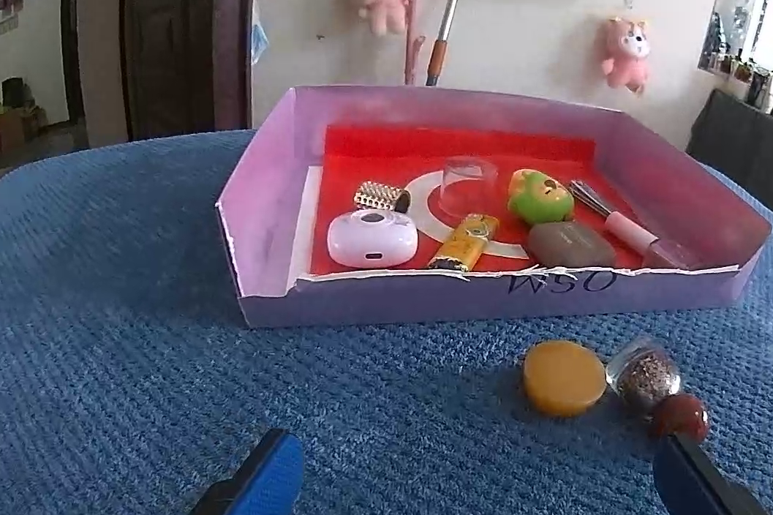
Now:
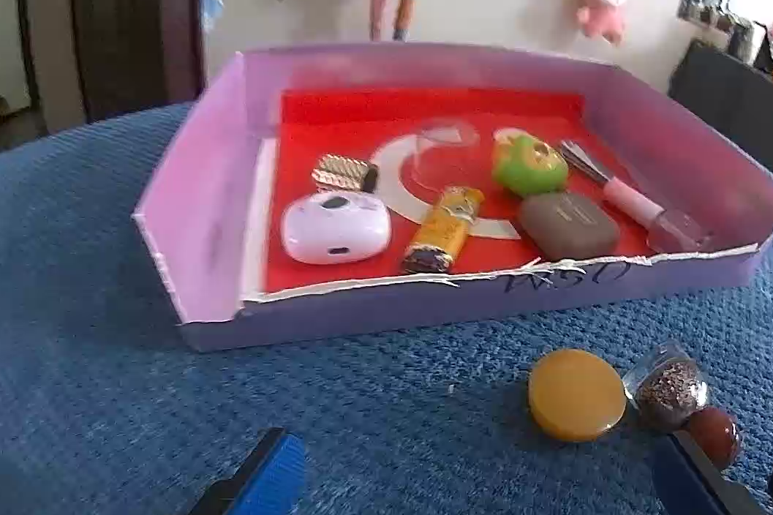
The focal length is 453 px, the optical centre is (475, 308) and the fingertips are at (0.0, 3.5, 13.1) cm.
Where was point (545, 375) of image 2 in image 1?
[537, 359]
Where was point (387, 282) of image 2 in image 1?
[413, 273]
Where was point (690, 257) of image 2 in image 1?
[672, 272]
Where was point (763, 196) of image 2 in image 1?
[745, 224]
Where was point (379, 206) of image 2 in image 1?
[409, 222]
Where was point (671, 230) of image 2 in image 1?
[663, 255]
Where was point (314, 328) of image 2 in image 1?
[349, 314]
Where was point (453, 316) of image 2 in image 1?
[466, 314]
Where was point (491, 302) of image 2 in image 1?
[497, 302]
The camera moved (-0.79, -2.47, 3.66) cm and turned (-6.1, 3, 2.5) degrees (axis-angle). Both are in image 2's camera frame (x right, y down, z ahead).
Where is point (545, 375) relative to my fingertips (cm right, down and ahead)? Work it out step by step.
Match in image 1: (537, 359)
Lens distortion: small
With the camera's turn undone = (537, 359) rotated by (6.1, -3, -2.5) degrees = (514, 308)
Parallax in y = 308 - 375 = -67 px
Pixels from centre = 308 - 308 = 0 px
Depth = (focal length × move down - pixels from centre × move ahead) / parallax = (453 × (-2.47) - 0 × 3.66) / (-67) = (-1118.91 - 0) / (-67) = -1118.91 / (-67) = 16.7 cm
Right of the camera = (x - centre x) × depth / focal length = (545 - 475) × 16.7 / 453 = 2.6 cm
Down from the camera = (y - centre y) × depth / focal length = (375 - 308) × 16.7 / 453 = 2.5 cm
Offset = (right, down, depth) - fingertips = (2.6, 2.5, 16.7) - (0.0, 3.5, 13.1) = (2.6, -1.0, 3.6) cm
Is that point where the fingertips would close? no
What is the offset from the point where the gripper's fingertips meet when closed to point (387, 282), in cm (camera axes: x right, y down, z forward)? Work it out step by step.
Match in image 1: (413, 273)
Lens distortion: small
With the camera's turn undone = (413, 273) rotated by (6.1, -3, -2.5) degrees = (385, 227)
Parallax in y = 227 - 282 = -55 px
Pixels from centre = 227 - 308 = -81 px
Depth = (focal length × move down - pixels from centre × move ahead) / parallax = (453 × (-2.47) - (-81) × 3.66) / (-55) = (-1118.91 - (-296.46)) / (-55) = -822.45 / (-55) = 15.0 cm
Right of the camera = (x - centre x) × depth / focal length = (387 - 475) × 15.0 / 453 = -2.9 cm
Down from the camera = (y - centre y) × depth / focal length = (282 - 308) × 15.0 / 453 = -0.9 cm
Offset = (right, down, depth) - fingertips = (-2.9, -0.9, 15.0) - (0.0, 3.5, 13.1) = (-2.9, -4.4, 1.9) cm
Is that point where the fingertips would close? no
